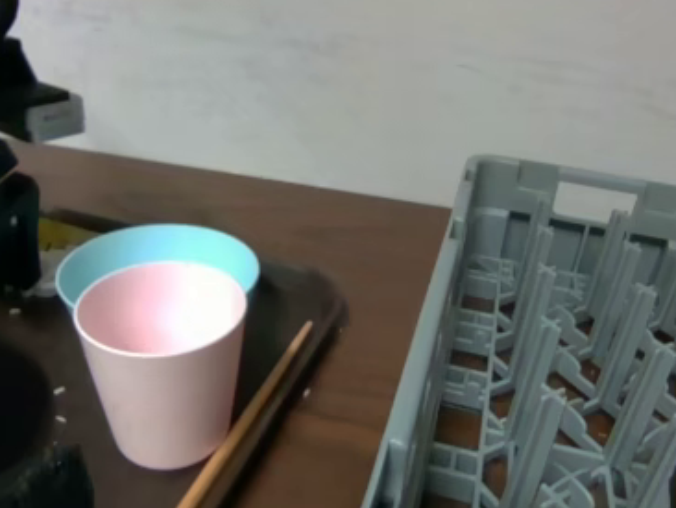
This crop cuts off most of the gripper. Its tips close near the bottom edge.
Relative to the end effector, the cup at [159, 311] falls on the left.
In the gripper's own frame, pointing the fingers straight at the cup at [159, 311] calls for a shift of 10.9 cm left and 7.3 cm down.
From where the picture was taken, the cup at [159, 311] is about 30.3 cm away.
